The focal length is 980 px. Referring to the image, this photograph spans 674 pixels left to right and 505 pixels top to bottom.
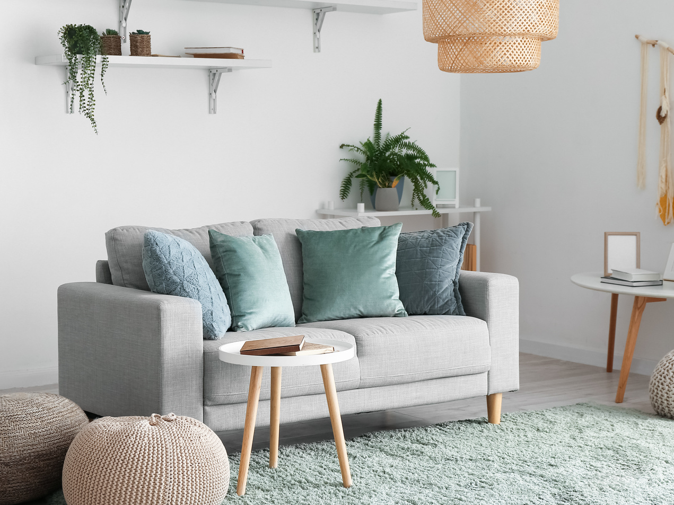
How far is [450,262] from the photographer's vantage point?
156 inches

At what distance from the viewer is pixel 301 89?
5.41 metres

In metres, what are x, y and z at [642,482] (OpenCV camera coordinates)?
(0.95, 0.71, 3.06)

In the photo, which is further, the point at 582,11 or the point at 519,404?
the point at 582,11

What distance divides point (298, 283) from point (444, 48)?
3.83 feet

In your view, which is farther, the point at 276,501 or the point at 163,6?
the point at 163,6

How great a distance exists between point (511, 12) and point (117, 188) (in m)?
2.44

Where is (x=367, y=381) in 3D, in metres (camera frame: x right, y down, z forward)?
(0.11, 0.46, 3.48)

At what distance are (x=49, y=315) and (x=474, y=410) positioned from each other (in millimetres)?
2084

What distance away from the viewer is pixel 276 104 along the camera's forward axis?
210 inches

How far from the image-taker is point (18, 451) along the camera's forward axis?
2816 mm

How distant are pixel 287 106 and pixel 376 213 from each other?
2.50 feet

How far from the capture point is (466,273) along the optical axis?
4041mm

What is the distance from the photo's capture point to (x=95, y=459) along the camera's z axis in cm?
263

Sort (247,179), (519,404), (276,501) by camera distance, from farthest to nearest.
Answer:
1. (247,179)
2. (519,404)
3. (276,501)

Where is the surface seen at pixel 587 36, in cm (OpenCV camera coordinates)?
(134, -115, 529)

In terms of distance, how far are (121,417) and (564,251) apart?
323 centimetres

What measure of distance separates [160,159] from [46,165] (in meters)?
0.58

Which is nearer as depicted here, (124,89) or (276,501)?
(276,501)

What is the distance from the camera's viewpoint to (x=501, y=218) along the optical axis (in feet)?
19.3

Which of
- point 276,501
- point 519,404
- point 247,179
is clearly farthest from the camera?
point 247,179

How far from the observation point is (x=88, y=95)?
4627 millimetres

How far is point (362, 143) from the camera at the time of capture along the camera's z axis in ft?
18.2
